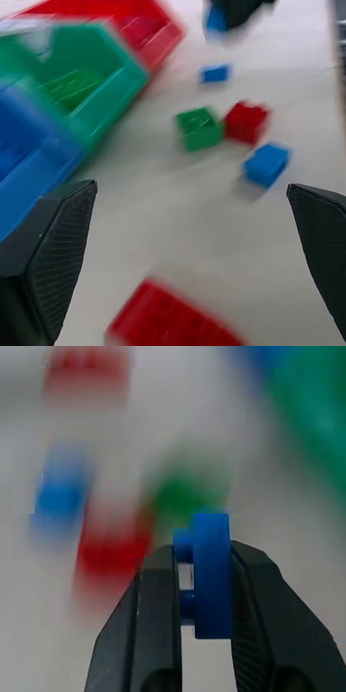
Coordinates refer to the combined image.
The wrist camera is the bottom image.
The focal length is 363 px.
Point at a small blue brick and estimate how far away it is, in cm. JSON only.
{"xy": [211, 574], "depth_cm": 8.9}
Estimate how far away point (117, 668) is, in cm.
6.1
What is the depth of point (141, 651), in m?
0.062
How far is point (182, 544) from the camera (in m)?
0.094
